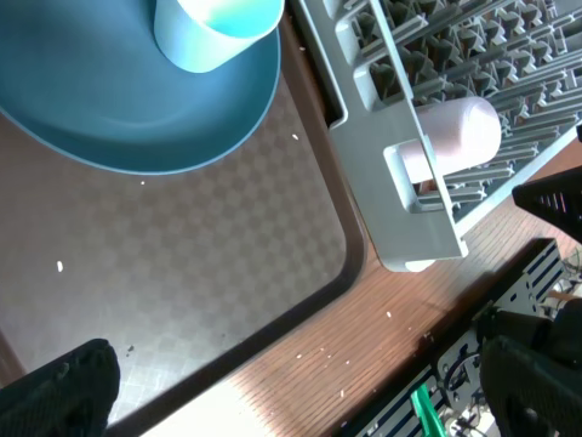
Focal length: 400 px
- Lining up with the light-blue plastic cup — what's the left/right and up/down move for the gripper? Answer in a sentence.
- To aim the arm at the light-blue plastic cup, jog it 2.1 in left and 2.8 in up.
- Give the horizontal offset in the image from the fingertips to the large blue round plate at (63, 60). Answer in a sentence.
- The TCP must translate sideways to align with the large blue round plate, by 6.2 in left.
- Is the gripper going to be short of the large blue round plate even after moving 4 in in the direction it points?
- Yes.
- Vertical misalignment, gripper frame, to the large blue round plate: how much and which way? Answer in a sentence.
- The TCP, moving up or down in the tool frame to center on the large blue round plate, needs to go 2.1 in up.
